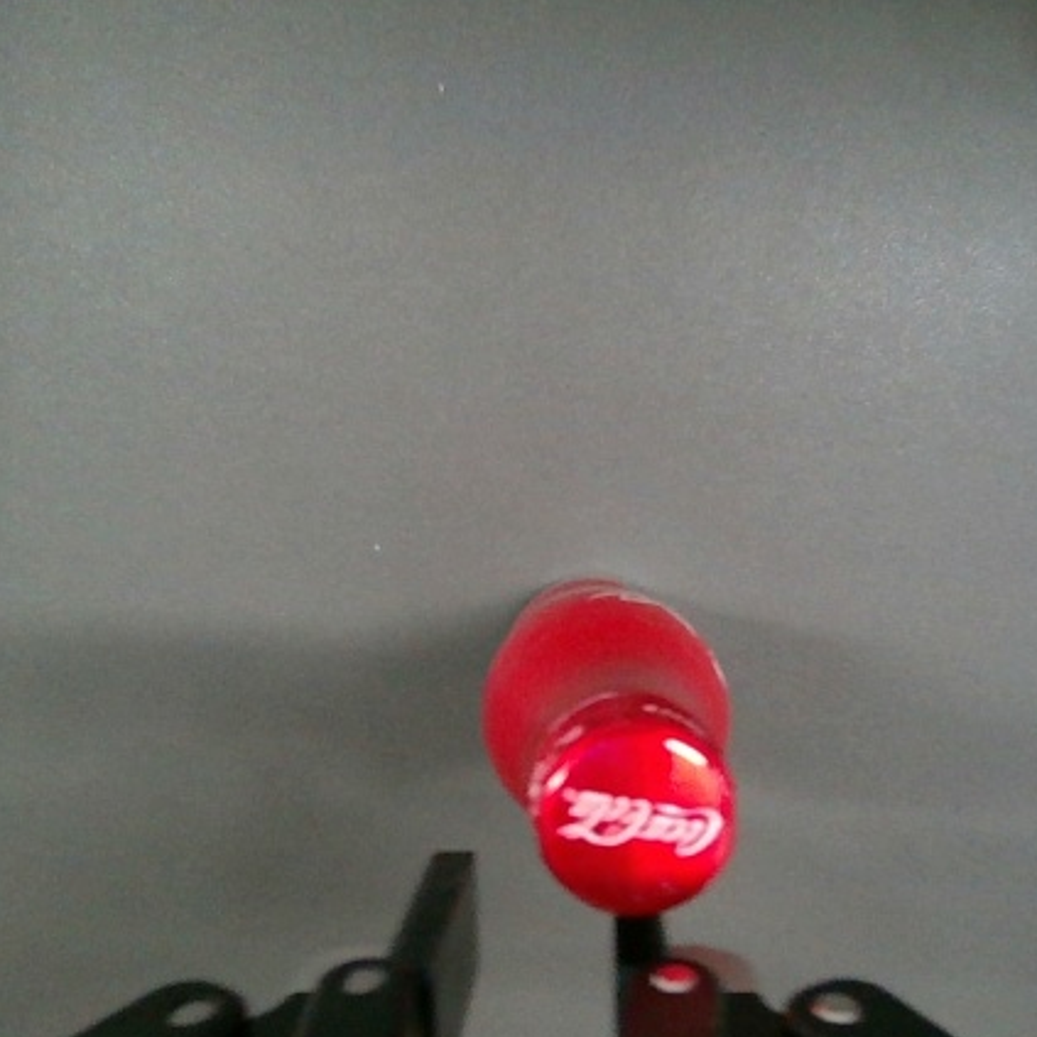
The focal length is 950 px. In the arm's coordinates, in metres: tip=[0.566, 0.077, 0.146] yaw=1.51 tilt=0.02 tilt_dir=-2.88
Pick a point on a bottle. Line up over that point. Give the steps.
Bottle: at (609, 704)
Where the gripper would land: (565, 690)
Error right in the picture: about 0.014 m
Error up in the picture: about 0.034 m
Picture right, in the arm's axes = (cos(yaw), sin(yaw)) = (cos(1.51), sin(1.51)) = (0.061, 0.998)
Picture up, in the arm's axes = (-sin(yaw), cos(yaw)) = (-0.998, 0.061)
Move = error right * picture right + error up * picture up = 0.014 * (0.061, 0.998) + 0.034 * (-0.998, 0.061) = (-0.033, 0.016) m
New position = tip + move = (0.566, 0.077) + (-0.033, 0.016) = (0.533, 0.093) m
Length of the move = sqrt((-0.033)^2 + 0.016^2) = 0.037 m
Lined up before the move (within 0.02 m)? 0.037 >= 0.02, so no
